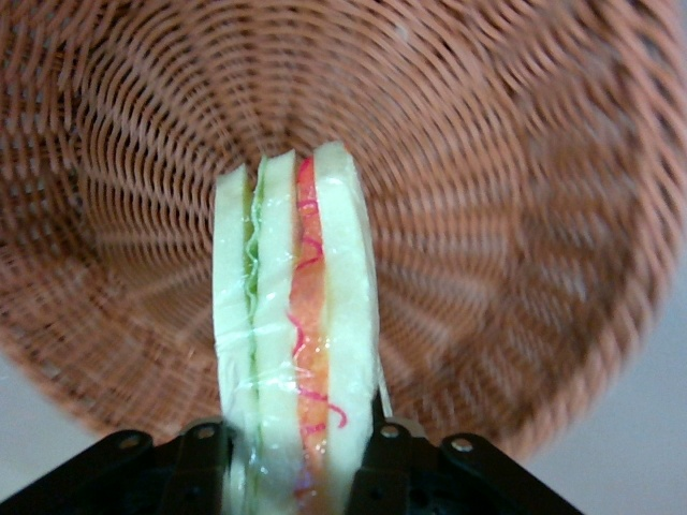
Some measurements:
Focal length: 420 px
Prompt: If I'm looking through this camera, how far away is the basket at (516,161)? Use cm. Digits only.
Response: 17

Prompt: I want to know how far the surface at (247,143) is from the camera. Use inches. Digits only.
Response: 7

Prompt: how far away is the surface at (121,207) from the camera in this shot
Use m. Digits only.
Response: 0.20

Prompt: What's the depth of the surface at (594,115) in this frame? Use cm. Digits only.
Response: 14

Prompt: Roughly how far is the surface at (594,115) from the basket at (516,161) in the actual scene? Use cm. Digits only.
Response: 4

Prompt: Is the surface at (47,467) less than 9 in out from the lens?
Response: no

